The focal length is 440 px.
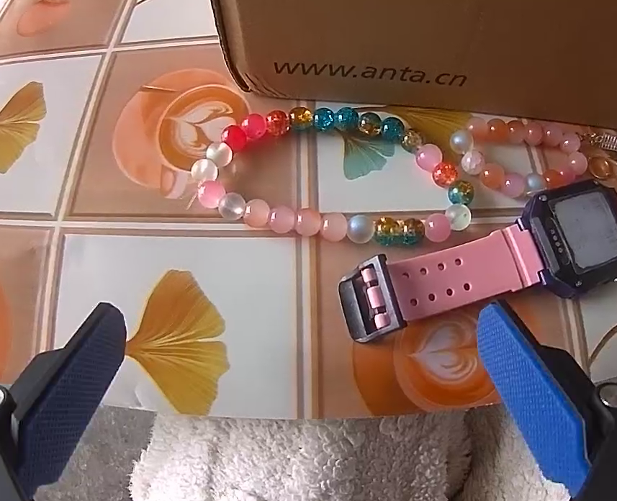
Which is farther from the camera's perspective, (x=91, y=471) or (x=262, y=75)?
(x=91, y=471)

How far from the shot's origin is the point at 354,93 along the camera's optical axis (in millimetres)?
171

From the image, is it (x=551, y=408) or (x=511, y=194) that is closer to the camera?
(x=551, y=408)

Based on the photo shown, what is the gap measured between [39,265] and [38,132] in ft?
0.222

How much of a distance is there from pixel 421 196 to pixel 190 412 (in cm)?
11.4

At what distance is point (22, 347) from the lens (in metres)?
0.142

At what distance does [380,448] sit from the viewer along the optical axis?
160mm

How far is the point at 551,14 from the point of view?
11.8 cm

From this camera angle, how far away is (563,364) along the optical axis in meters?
0.082

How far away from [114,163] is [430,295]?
13.3 cm

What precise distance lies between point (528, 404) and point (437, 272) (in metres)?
0.065

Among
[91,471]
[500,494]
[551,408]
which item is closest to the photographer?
[551,408]

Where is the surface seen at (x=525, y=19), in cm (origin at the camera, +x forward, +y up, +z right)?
(12.3, 7.6, 7.5)

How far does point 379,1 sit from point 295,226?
0.268 ft

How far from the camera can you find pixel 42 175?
16.6 cm

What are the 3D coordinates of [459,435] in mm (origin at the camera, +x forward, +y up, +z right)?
(200, -95, 75)

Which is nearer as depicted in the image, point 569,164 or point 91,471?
point 569,164

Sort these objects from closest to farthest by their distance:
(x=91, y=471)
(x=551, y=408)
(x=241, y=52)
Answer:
1. (x=551, y=408)
2. (x=241, y=52)
3. (x=91, y=471)

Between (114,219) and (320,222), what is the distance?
3.14 inches

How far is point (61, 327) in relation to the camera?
0.476 feet

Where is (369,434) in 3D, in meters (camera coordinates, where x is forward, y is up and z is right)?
(0.159, -0.071, 0.023)

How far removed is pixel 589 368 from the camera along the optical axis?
139 millimetres

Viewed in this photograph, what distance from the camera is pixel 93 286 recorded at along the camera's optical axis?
0.495 feet
